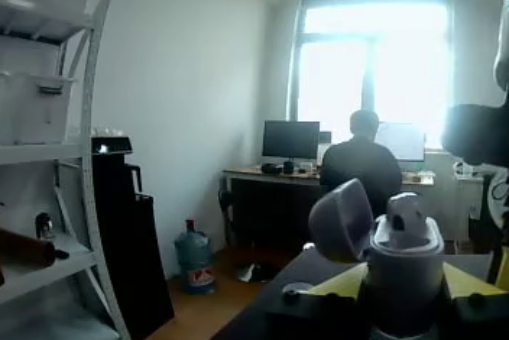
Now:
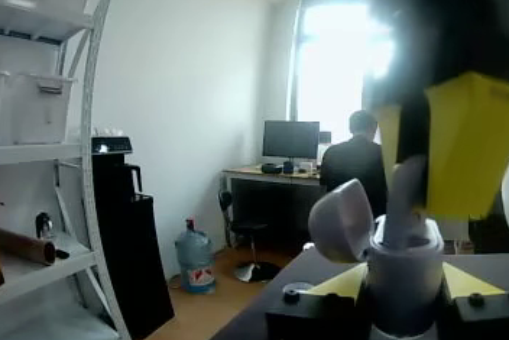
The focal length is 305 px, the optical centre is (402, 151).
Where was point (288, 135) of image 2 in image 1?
[288, 135]
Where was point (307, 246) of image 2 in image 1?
[307, 246]
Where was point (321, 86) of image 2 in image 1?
[321, 86]
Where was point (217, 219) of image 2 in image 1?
[217, 219]
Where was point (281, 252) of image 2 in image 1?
[281, 252]
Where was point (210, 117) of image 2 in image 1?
[210, 118]
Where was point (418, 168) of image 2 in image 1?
moved
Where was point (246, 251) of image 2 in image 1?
[246, 251]
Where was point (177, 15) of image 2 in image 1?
[177, 15]
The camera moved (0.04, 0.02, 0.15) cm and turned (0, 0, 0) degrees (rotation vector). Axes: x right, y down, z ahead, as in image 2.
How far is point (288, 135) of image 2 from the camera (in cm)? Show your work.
In image 1: (288, 135)
Lens distortion: too large to triangulate
Depth by eye ~ 267.9 cm
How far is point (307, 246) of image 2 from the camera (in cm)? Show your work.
In image 1: (307, 246)
Lens distortion: too large to triangulate
Depth by eye ~ 71.9 cm
